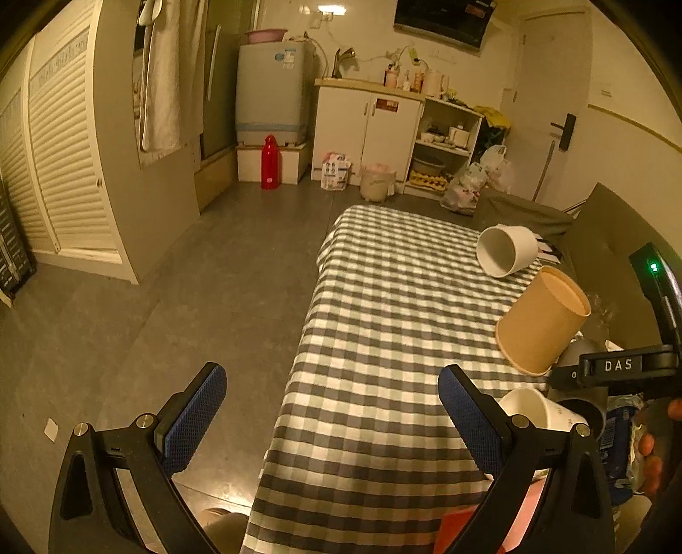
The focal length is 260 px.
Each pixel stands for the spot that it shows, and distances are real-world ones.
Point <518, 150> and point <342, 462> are 221.1 cm apart.
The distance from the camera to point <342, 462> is 14.8 cm.
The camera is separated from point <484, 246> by 34.1 cm.
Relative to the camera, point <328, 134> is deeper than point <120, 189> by 93.2 cm.
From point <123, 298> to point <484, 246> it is 121.9 cm.
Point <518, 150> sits 138.4 cm from the camera.
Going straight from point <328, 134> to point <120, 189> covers 141.0 cm.
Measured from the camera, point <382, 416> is 17.6 cm away.
